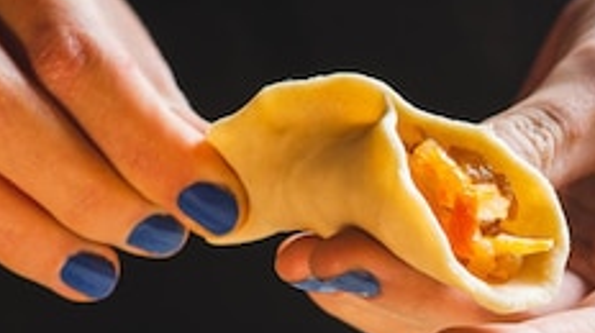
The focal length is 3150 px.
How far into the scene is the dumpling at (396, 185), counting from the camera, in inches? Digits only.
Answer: 23.6
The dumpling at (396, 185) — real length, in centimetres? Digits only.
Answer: 7.2
